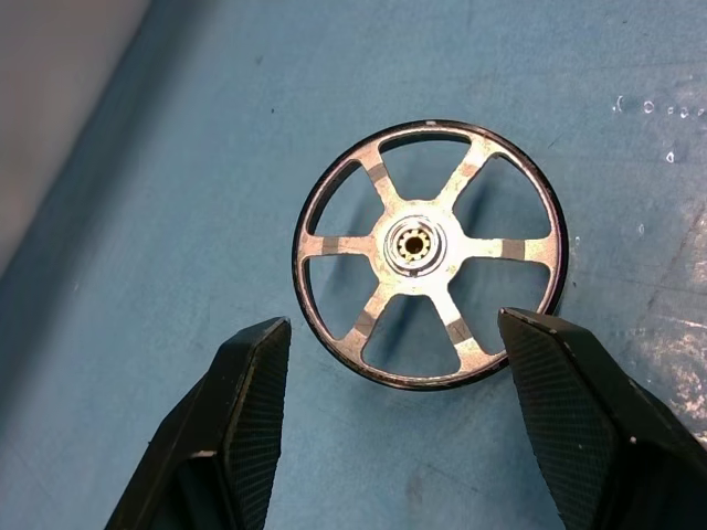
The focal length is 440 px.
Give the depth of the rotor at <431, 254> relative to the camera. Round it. About 13 cm from the camera.
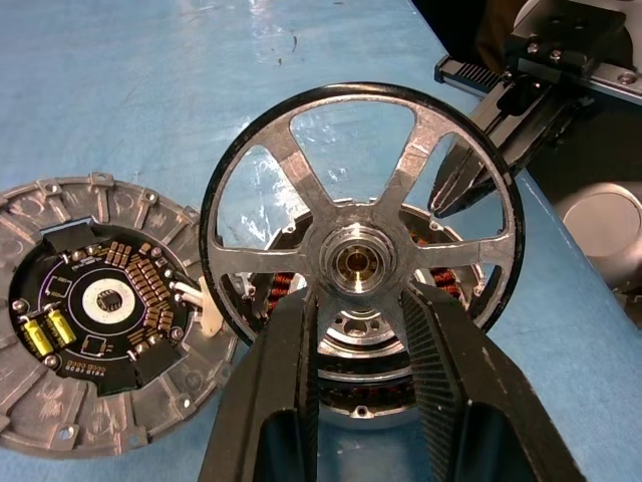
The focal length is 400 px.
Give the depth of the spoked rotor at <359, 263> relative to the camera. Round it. About 10 cm from the camera.
